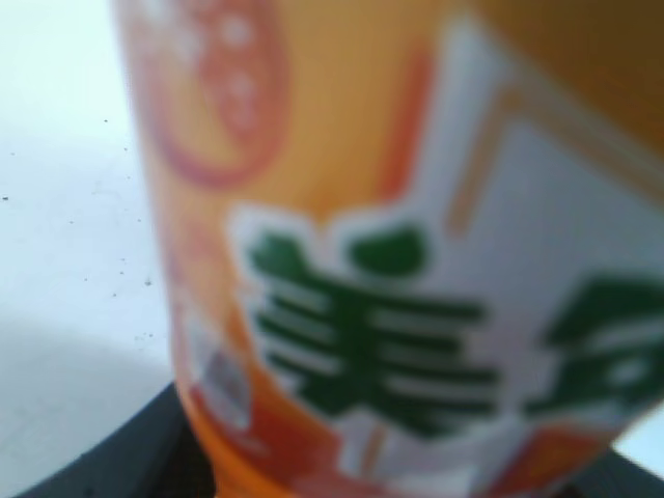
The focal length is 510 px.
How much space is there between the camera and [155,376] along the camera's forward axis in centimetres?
17.6

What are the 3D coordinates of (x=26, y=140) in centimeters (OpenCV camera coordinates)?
(-14.9, -4.4, 25.0)

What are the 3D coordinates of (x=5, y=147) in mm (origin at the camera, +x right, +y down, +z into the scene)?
(-156, -40, 246)

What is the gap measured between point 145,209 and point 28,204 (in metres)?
0.048

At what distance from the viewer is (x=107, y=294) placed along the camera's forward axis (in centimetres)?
19.7

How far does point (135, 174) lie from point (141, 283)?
65 millimetres

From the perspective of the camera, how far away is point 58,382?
6.75 inches

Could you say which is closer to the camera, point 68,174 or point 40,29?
point 68,174

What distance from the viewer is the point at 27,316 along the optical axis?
0.612 feet

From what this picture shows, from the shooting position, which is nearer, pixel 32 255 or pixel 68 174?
pixel 32 255

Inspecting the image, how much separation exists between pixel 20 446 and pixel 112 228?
3.59 inches

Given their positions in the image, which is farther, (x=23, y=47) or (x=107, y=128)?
(x=23, y=47)

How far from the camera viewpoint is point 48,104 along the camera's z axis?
27.1cm

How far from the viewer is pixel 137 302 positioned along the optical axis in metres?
0.195

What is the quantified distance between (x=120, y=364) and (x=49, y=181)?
105mm

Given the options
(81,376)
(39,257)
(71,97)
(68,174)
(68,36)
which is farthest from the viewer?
(68,36)

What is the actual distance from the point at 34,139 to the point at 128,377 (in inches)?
5.64

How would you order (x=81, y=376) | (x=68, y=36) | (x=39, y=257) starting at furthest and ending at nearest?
(x=68, y=36) → (x=39, y=257) → (x=81, y=376)

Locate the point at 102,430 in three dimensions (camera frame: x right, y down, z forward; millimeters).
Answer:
(-73, 62, 163)

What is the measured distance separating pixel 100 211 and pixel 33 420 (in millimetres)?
93

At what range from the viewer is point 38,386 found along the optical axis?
6.68 inches

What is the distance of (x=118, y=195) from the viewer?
0.761 ft

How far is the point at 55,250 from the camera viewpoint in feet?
0.682
